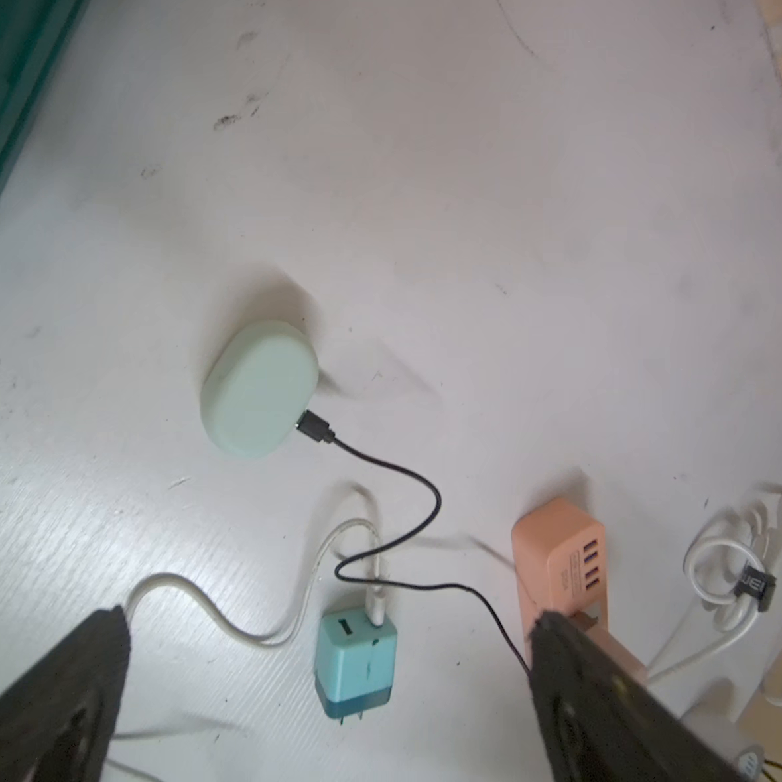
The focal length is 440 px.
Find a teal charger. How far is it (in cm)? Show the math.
Pixel: (354, 667)
Edges: (315, 660), (394, 667)
Size in the image = √((394 − 315)² + (667 − 660)²) = 79 px
True size ≈ 4.4 cm
Distance = focal length × true size ÷ size in the image = 440 × 4.4 ÷ 79 = 24.5 cm
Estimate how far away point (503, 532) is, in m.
0.29
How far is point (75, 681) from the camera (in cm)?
7.6
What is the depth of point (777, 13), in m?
0.28
